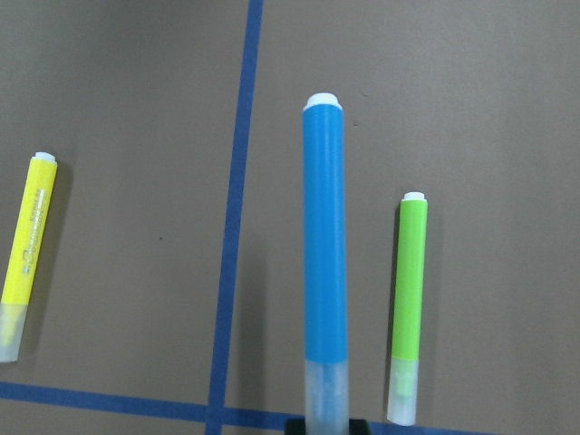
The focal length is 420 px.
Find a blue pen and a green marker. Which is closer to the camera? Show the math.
Blue pen: at (324, 236), depth ≈ 14.6 cm
Green marker: at (408, 307), depth ≈ 24.0 cm
Compare the depths: 14.6 < 24.0
Answer: blue pen
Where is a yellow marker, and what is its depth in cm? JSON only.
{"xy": [28, 259], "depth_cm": 26.2}
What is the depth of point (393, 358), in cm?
24.0
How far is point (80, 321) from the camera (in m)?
0.26
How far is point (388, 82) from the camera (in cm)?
27.7
